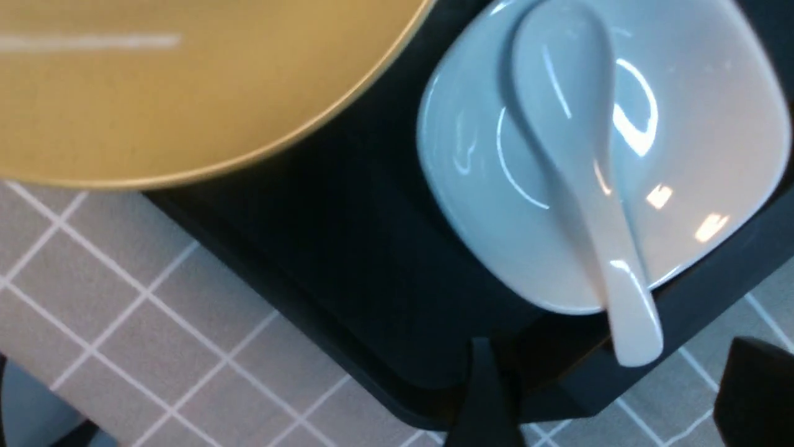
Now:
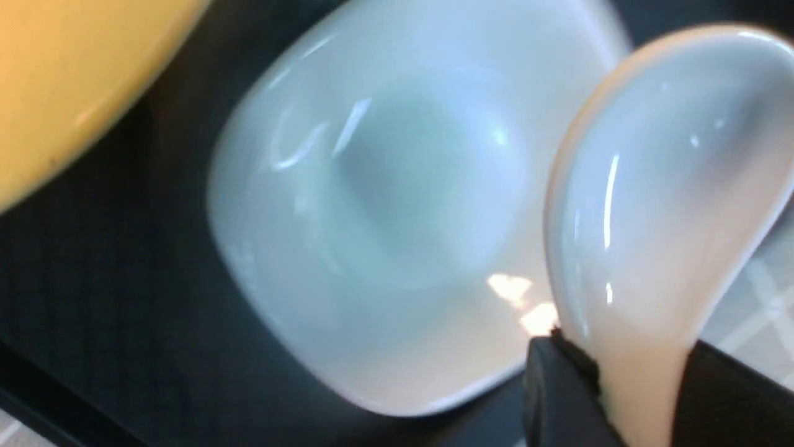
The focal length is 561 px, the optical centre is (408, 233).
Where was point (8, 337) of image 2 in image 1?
[265, 253]
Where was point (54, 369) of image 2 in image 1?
[295, 278]
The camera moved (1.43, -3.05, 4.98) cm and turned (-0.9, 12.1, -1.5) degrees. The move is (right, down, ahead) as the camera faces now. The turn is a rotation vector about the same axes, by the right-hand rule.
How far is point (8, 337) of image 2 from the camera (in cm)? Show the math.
Match in image 1: (265, 253)
Lens distortion: small
Corrected for the turn = (265, 253) rotated by (0.9, -12.1, 1.5) degrees = (129, 240)
Shift in x = 129 - 8 = 121 px
Pixels from centre = 129 - 408 = -279 px
Depth = (focal length * move right - pixels from centre * move ahead) / shift = (561 * 1.43 - (-279) * 4.98) / 121 = (802.23 - (-1389.42)) / 121 = 2191.65 / 121 = 18.1 cm
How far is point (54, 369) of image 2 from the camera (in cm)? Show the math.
Match in image 1: (295, 278)
Lens distortion: small
Corrected for the turn = (295, 278) rotated by (0.9, -12.1, 1.5) degrees = (163, 267)
Shift in x = 163 - 54 = 109 px
Pixels from centre = 163 - 408 = -245 px
Depth = (focal length * move right - pixels from centre * move ahead) / shift = (561 * 1.43 - (-245) * 4.98) / 109 = (802.23 - (-1220.1)) / 109 = 2022.33 / 109 = 18.6 cm
